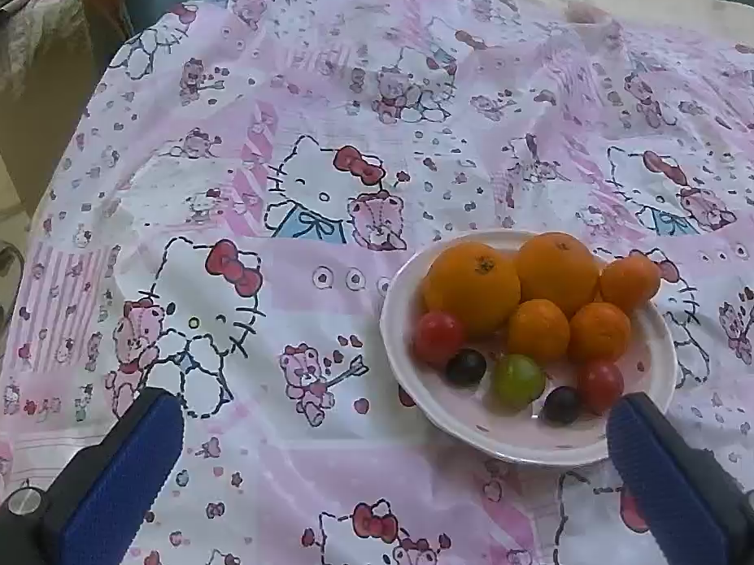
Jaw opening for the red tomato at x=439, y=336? 3.3 cm
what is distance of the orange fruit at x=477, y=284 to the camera 30.2 cm
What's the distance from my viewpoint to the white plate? 29.8 cm
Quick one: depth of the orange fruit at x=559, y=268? 31.9 cm
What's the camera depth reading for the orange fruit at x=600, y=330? 29.8 cm
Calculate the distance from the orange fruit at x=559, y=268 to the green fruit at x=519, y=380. 8.2 cm
